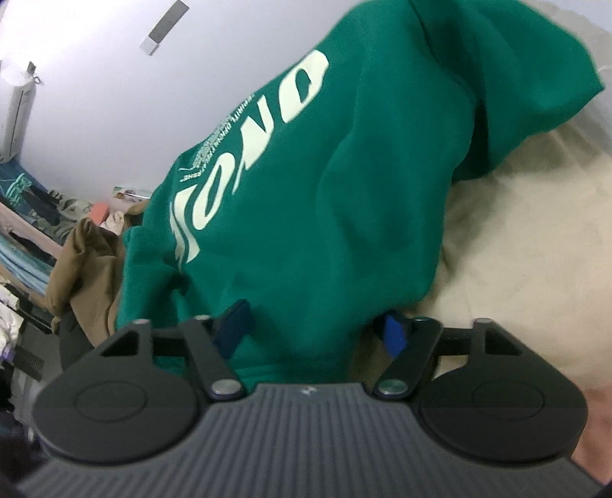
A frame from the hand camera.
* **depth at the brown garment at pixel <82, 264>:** 46.5 centimeters.
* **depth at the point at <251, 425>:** 4.4 centimeters.
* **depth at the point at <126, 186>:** 163.6 centimeters.
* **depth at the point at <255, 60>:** 121.0 centimeters.
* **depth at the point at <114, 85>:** 113.8 centimeters.
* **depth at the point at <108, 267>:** 48.3 centimeters.
